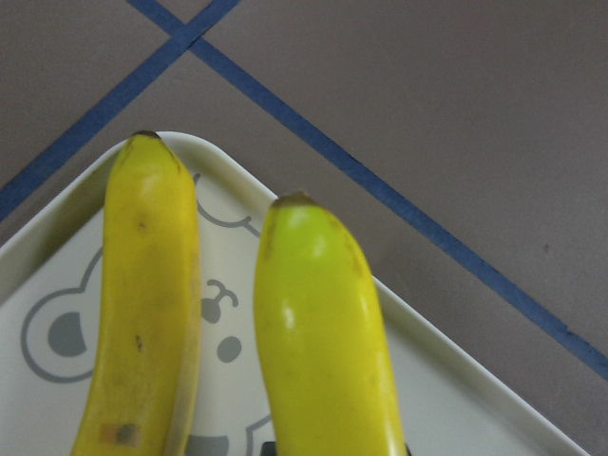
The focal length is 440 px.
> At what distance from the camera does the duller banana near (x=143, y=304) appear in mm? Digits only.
142
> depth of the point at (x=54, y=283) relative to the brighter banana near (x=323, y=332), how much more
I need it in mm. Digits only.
59
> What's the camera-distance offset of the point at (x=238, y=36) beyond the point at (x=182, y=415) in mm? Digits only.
71
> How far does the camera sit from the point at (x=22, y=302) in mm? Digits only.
169
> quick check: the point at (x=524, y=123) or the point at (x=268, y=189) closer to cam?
point at (x=268, y=189)
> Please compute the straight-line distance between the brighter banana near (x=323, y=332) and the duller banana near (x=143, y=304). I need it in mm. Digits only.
64
